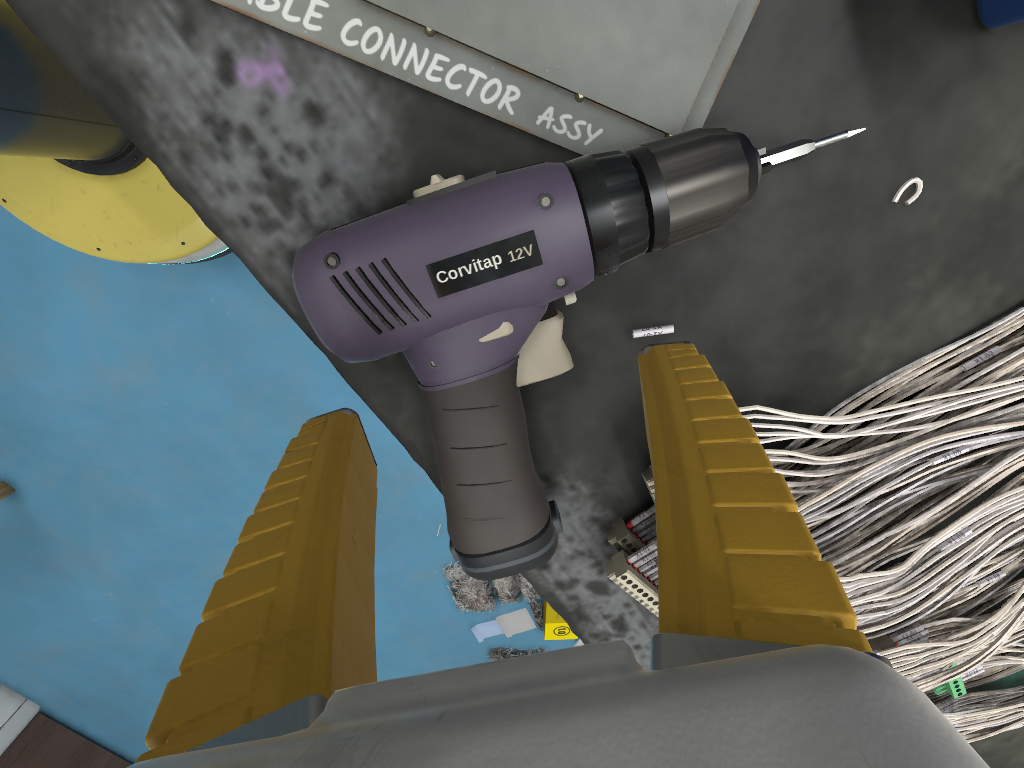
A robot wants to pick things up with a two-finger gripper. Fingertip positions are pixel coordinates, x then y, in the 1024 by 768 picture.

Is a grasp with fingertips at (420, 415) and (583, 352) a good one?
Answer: Yes

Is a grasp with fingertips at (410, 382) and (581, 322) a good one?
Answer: Yes

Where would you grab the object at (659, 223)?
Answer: [[421, 415], [581, 346]]

